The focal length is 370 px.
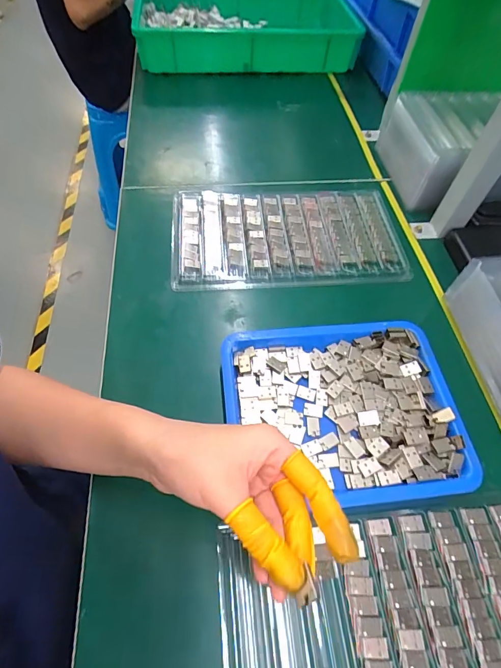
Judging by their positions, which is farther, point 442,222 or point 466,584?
point 442,222

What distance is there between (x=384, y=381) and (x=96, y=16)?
1107 mm

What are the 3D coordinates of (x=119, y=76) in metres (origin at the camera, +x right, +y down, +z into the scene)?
(-0.344, -0.675, 0.965)

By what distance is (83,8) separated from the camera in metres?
0.928

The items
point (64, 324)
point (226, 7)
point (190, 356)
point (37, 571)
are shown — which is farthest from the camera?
point (64, 324)

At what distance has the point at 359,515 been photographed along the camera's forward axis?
0.311m

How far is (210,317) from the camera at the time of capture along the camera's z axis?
0.422 meters

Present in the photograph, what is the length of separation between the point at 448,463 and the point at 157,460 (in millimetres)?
255

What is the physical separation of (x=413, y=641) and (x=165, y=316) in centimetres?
35.9

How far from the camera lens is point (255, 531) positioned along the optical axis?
0.203 meters

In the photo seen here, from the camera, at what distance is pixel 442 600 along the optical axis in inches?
11.13

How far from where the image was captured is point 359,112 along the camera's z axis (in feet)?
2.597

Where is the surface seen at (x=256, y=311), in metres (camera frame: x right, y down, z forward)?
(0.007, -0.027, 0.431)

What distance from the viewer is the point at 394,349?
1.261ft

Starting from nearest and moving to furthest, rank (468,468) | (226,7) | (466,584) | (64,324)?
1. (466,584)
2. (468,468)
3. (226,7)
4. (64,324)

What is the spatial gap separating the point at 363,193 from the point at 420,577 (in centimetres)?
46.7

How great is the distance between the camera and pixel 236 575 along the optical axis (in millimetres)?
298

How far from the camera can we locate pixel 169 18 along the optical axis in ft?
2.695

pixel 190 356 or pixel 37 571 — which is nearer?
pixel 37 571

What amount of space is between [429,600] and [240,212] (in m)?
0.460

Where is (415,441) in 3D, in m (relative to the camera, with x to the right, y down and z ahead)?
(0.148, 0.096, 0.329)

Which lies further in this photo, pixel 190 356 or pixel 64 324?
pixel 64 324

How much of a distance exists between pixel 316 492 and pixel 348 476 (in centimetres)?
11.4
